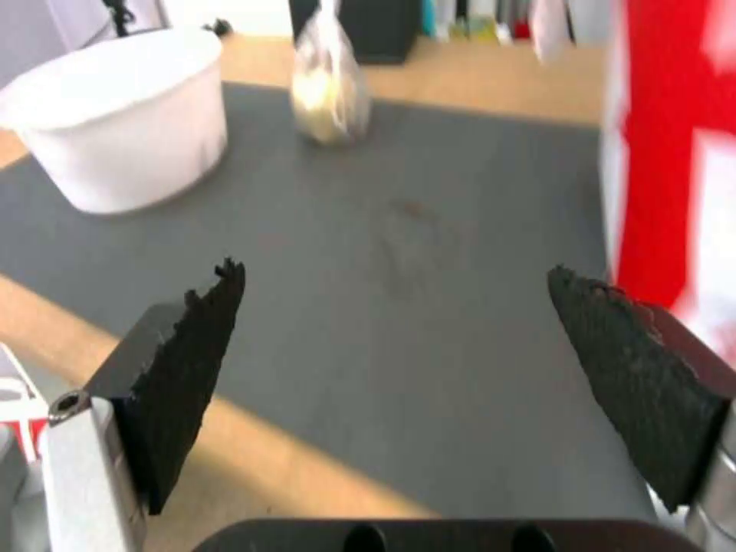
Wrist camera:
distance from the bowl seen at (122, 126) to the knotted bag seen at (329, 92)?
0.200 meters
What's the distance between point (259, 340) and point (104, 385)?
0.225 meters
Depth to the knotted bag seen at (329, 92), please.
0.398 meters
How much distance separates the camera from the bowl seen at (122, 126)?
0.346 meters
nearer the camera? point (700, 172) or point (422, 146)
point (700, 172)
